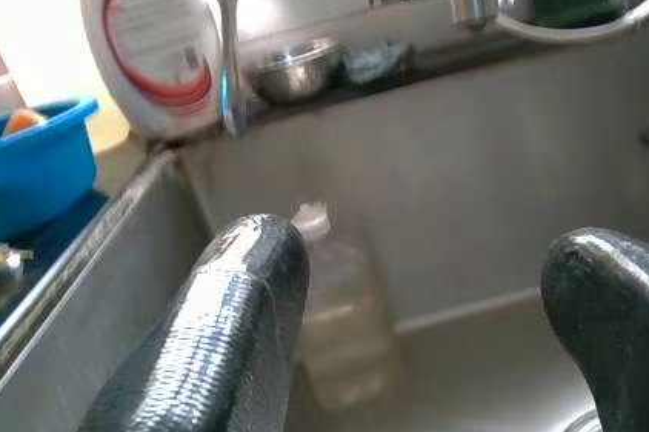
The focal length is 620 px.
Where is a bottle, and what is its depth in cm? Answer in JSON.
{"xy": [351, 355], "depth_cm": 50.5}
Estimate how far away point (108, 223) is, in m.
0.350
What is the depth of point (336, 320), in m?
0.492
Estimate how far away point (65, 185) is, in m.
0.364
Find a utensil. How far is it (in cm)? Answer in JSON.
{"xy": [292, 74], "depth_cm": 48.5}
